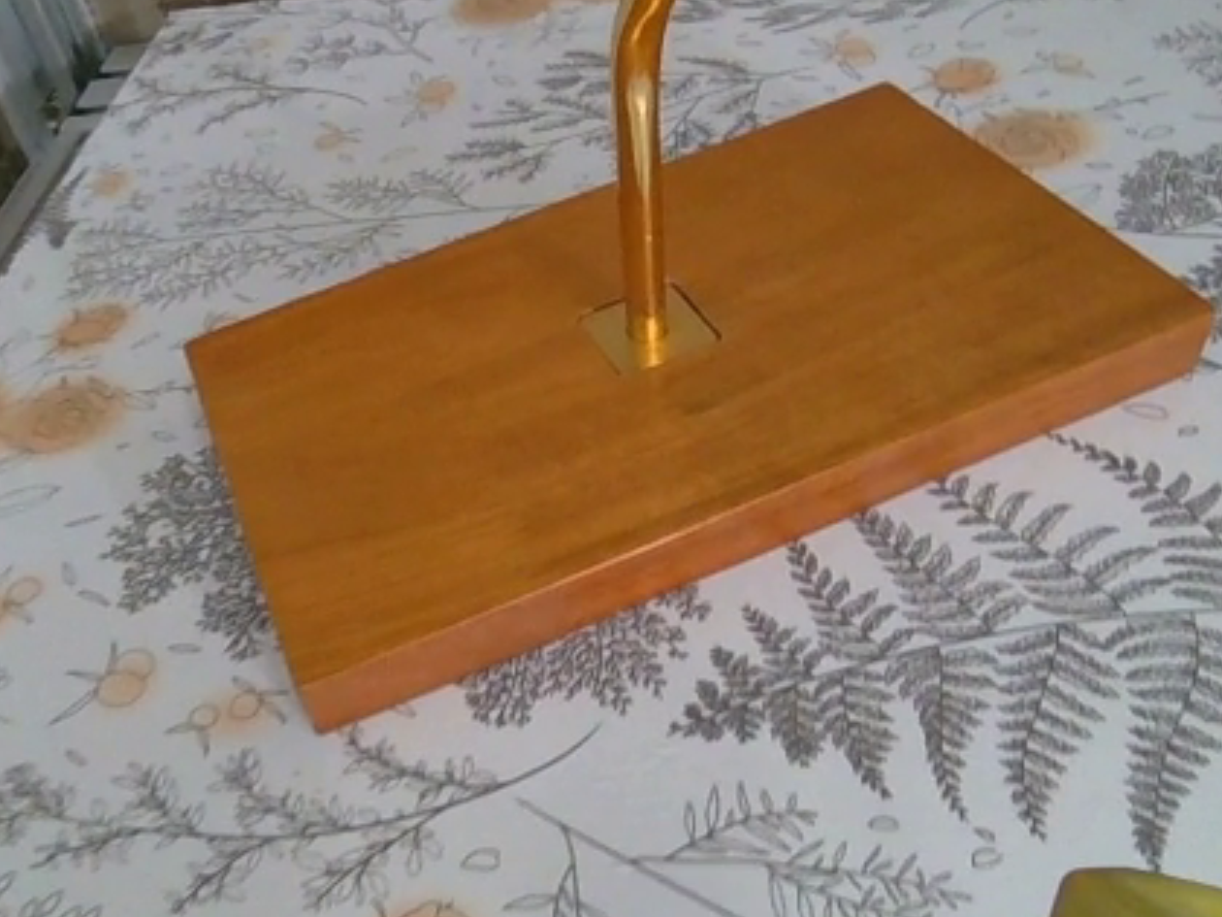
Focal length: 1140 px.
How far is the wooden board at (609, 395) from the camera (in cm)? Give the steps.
True span: about 20.9 cm
Edges: (247, 541), (1071, 211)
Span in pixels = sqrt((1071 - 247)^2 + (541 - 211)^2) = 888 px
Distance = focal length * true span / span in pixels = 1140 * 20.9 / 888 = 26.8 cm
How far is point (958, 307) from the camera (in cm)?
25.6
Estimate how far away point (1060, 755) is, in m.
0.202
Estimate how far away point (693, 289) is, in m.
0.275
